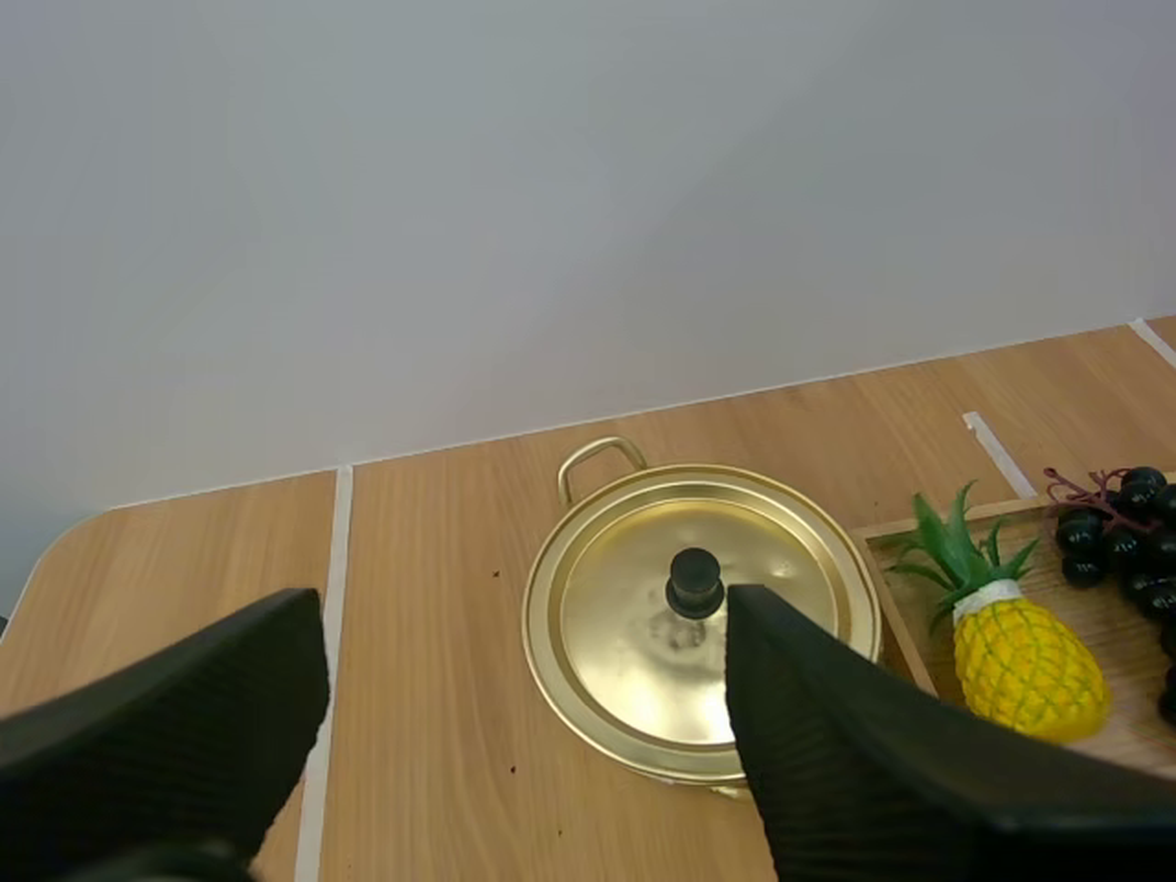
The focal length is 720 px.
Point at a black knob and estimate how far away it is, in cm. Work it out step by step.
Location: (695, 581)
Edge pixels: (695, 548), (695, 620)
Span in the image = 620 - 548 = 72 px
True span ≈ 3.5 cm
Distance = focal length * true span / span in the image = 720 * 3.5 / 72 = 35.0 cm
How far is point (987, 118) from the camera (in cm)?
40.2
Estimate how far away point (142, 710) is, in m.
0.075
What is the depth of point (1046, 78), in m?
0.390
